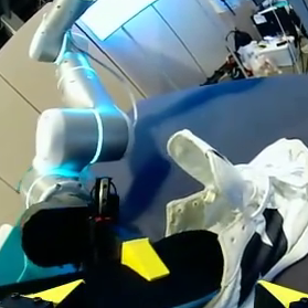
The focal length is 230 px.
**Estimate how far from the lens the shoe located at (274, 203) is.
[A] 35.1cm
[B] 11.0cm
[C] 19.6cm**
[C] 19.6cm

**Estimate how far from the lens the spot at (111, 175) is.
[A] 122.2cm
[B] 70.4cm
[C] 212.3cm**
[B] 70.4cm

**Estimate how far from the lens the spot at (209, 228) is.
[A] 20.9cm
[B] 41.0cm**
[A] 20.9cm

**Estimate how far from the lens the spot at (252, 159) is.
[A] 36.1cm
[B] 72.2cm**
[A] 36.1cm

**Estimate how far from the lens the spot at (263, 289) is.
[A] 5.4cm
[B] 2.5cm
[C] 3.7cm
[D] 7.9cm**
[D] 7.9cm

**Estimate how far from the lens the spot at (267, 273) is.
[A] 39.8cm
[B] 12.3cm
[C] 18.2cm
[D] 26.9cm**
[C] 18.2cm

